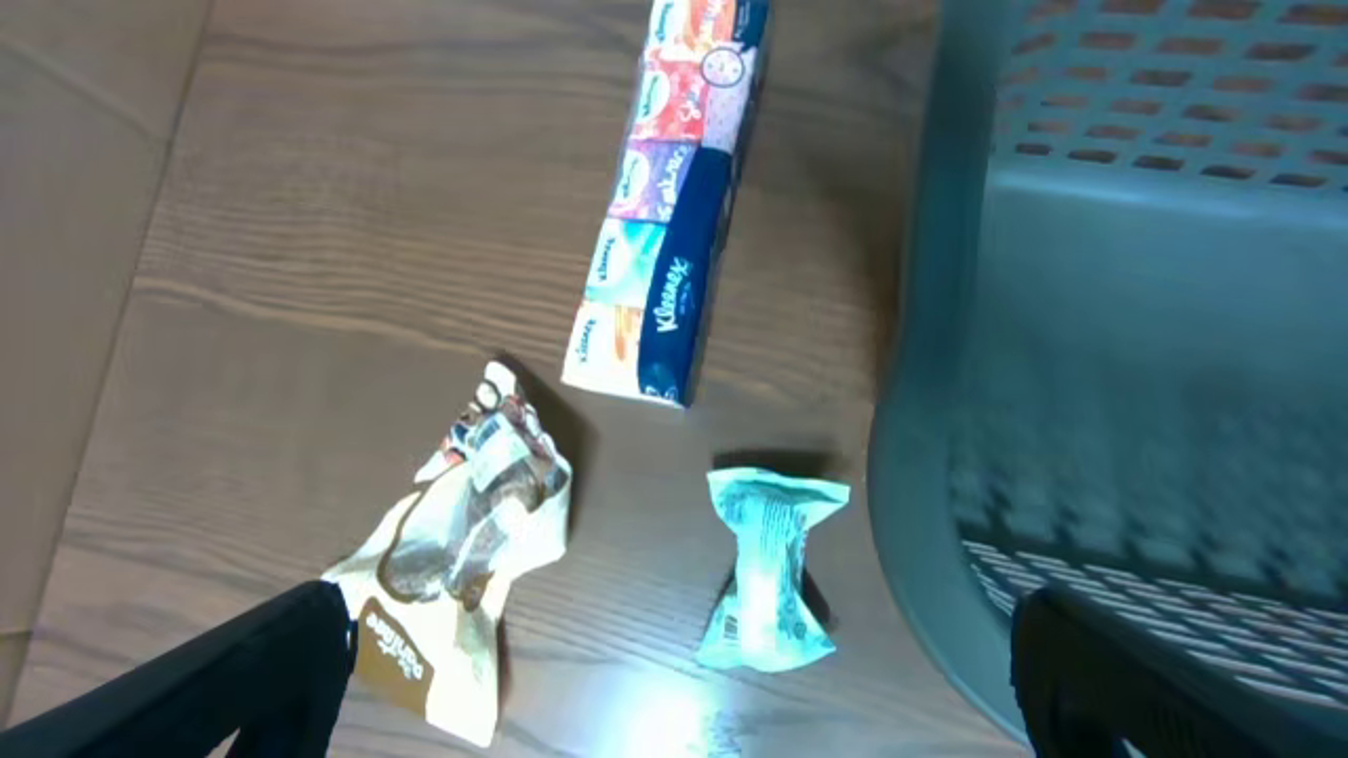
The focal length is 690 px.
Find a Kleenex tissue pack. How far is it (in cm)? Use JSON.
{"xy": [672, 211], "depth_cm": 41.7}
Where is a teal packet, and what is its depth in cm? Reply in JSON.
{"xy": [769, 571], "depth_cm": 38.6}
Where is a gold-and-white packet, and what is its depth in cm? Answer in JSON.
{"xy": [453, 559], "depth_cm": 44.2}
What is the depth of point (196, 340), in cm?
51.5
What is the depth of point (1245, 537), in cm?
37.7
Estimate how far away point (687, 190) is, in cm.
41.8
